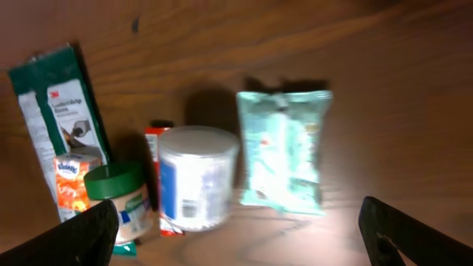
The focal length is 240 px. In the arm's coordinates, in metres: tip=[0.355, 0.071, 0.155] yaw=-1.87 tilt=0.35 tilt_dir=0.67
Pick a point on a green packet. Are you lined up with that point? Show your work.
Green packet: at (281, 117)
Spot straight below the gripper: (277, 136)
Error right in the picture ~ 0.003 m
Error up in the picture ~ 0.019 m
Picture right, in the arm's axes = (cos(yaw), sin(yaw)) = (cos(-1.87), sin(-1.87)) = (-0.295, -0.956)
Picture up, in the arm's axes = (-sin(yaw), cos(yaw)) = (0.956, -0.295)
Move = error right * picture right + error up * picture up = 0.003 * (-0.295, -0.956) + 0.019 * (0.956, -0.295) = (0.017, -0.008) m
Target = tip + move = (0.355, 0.071) + (0.017, -0.008) = (0.372, 0.063) m
Length of the move = sqrt(0.017**2 + (-0.008)**2) = 0.019 m
Lined up (within 0.02 m)? 0.019 < 0.02, so yes
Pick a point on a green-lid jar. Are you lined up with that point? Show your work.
Green-lid jar: at (114, 181)
Spot straight below the gripper: (277, 136)
Error right in the picture ~ -0.173 m
Error up in the picture ~ -0.060 m
Picture right, in the arm's axes = (cos(yaw), sin(yaw)) = (cos(-1.87), sin(-1.87)) = (-0.295, -0.956)
Picture up, in the arm's axes = (-sin(yaw), cos(yaw)) = (0.956, -0.295)
Move = error right * picture right + error up * picture up = -0.173 * (-0.295, -0.956) + (-0.060) * (0.956, -0.295) = (-0.006, 0.183) m
Target = tip + move = (0.355, 0.071) + (-0.006, 0.183) = (0.349, 0.254) m
Length of the move = sqrt((-0.006)**2 + 0.183**2) = 0.183 m
Lined up (within 0.02 m)? 0.183 >= 0.02, so no
